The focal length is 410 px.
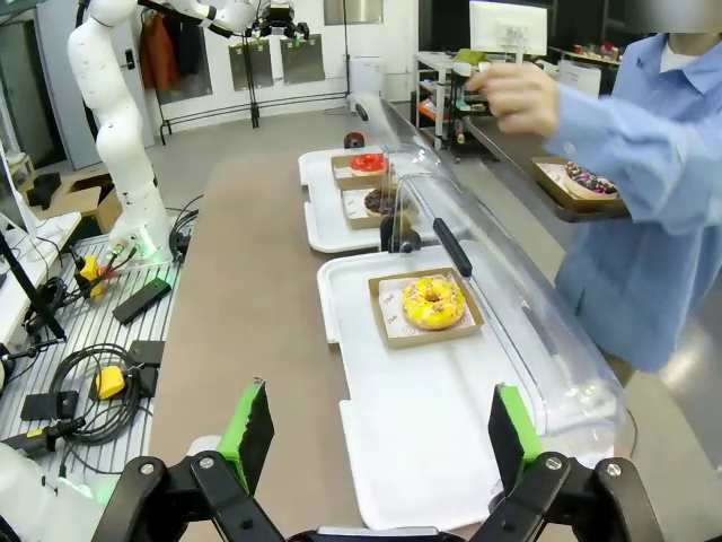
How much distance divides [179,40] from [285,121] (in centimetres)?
138.7

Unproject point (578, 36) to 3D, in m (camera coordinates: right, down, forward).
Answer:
(2.422, -2.740, 3.576)

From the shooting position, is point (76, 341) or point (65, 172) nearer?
point (76, 341)

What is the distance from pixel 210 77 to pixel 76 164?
1.693 meters

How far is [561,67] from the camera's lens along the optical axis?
8.485 feet

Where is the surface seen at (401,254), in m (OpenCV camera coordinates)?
(0.066, -0.045, 0.700)

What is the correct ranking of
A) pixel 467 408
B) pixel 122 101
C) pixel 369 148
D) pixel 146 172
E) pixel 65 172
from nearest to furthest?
pixel 467 408, pixel 122 101, pixel 146 172, pixel 369 148, pixel 65 172

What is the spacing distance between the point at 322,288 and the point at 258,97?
378.5cm

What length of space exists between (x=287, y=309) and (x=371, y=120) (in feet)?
1.320

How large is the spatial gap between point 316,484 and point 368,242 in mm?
438

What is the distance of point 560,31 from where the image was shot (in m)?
3.526

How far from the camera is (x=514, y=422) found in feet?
0.386

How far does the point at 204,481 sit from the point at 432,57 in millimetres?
3578

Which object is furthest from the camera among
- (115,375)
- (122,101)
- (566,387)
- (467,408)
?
(122,101)

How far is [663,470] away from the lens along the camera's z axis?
1121mm

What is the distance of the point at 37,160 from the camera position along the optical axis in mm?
3406

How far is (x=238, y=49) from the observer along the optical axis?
3422 mm

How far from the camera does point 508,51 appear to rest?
2.611 m

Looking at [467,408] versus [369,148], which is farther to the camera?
[369,148]

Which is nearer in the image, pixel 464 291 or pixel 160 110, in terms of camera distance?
pixel 464 291

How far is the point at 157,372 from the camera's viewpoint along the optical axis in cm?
71.8

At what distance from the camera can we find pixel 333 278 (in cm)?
67.6

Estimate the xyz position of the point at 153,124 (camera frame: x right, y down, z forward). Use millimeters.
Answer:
(-2149, -1606, 3644)
